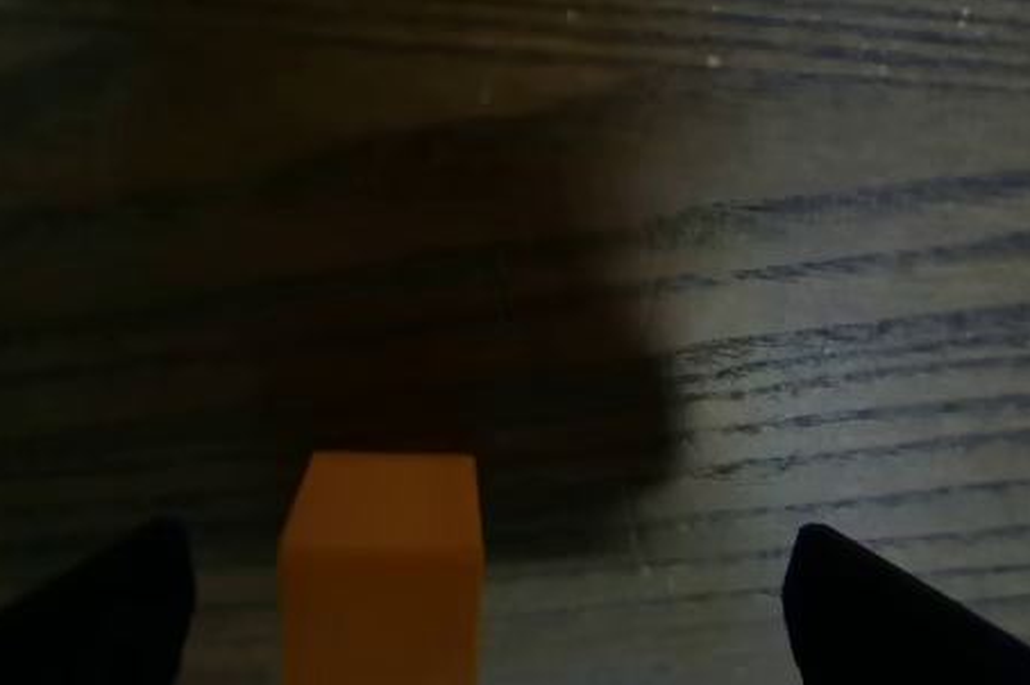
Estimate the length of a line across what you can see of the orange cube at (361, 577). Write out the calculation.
Physical size ≈ 2.3 cm
Edges: (277, 577), (482, 577)
Apparent size = 482 − 277 = 205 px
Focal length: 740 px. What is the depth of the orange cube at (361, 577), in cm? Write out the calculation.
Depth = focal length × physical size / apparent size = 740 × 2.3 / 205 = 8.3 cm
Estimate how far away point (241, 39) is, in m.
0.10
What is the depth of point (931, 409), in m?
0.12
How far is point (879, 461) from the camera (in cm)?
12.0
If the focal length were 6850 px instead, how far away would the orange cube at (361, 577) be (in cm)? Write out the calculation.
Depth = focal length × physical size / apparent size = 6850 × 2.3 / 205 = 76.9 cm
